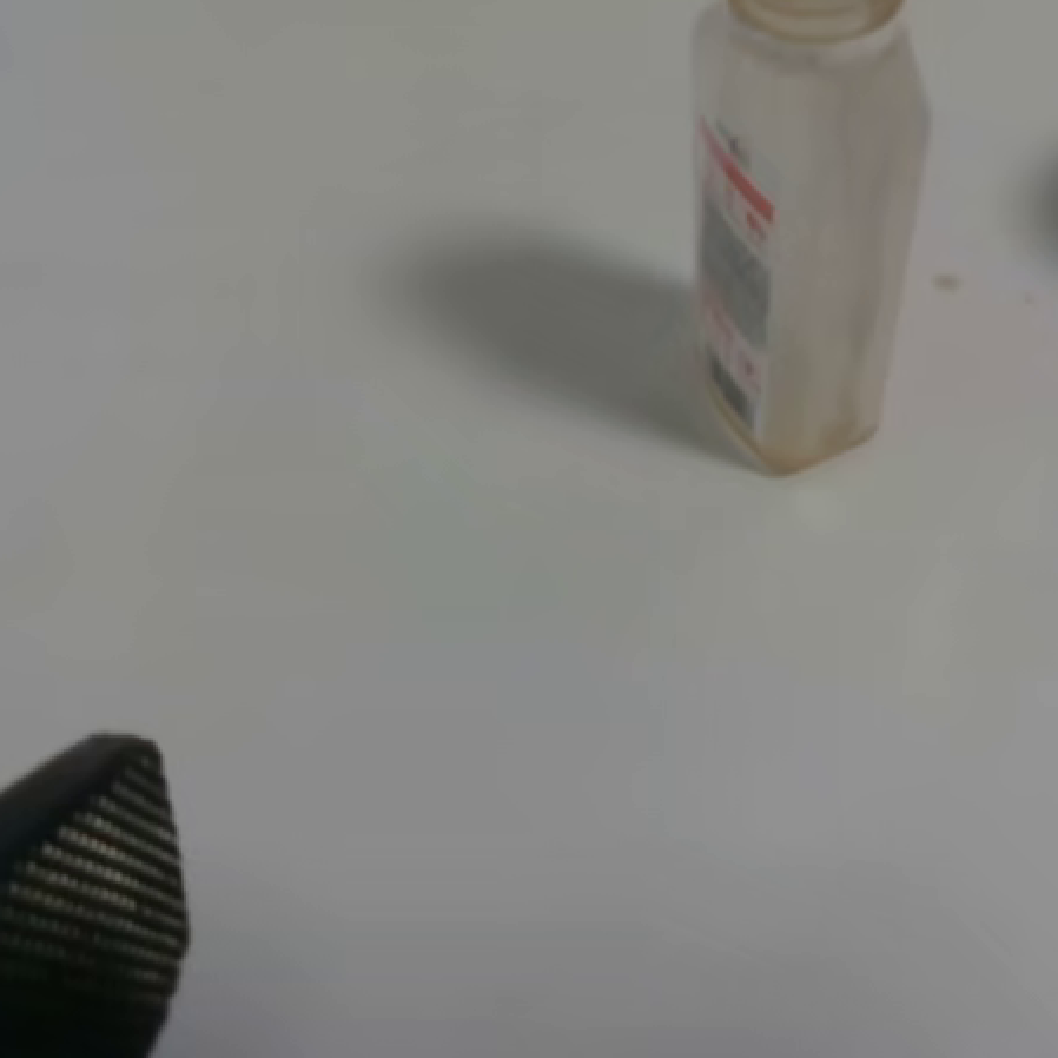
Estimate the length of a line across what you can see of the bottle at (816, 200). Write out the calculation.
Actual span ≈ 4.9 cm
Edge pixels: (701, 200), (917, 200)
Span in the image = 917 - 701 = 216 px
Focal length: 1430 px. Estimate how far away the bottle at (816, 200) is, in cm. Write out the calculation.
Depth = focal length × actual span / span in the image = 1430 × 4.9 / 216 = 32.4 cm
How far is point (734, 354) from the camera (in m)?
0.36
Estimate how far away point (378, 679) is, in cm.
35.2
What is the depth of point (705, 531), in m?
0.38
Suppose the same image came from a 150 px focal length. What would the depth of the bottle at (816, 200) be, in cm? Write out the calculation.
Depth = focal length × actual span / span in the image = 150 × 4.9 / 216 = 3.4 cm
